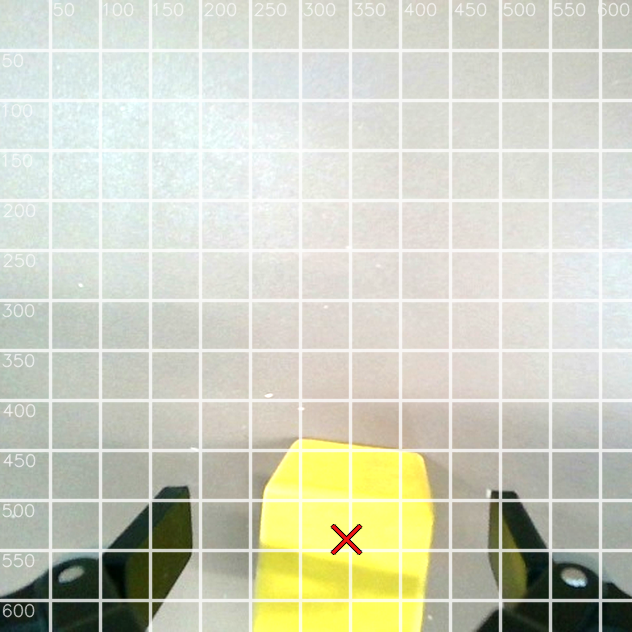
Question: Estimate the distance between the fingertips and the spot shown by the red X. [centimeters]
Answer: 2.1

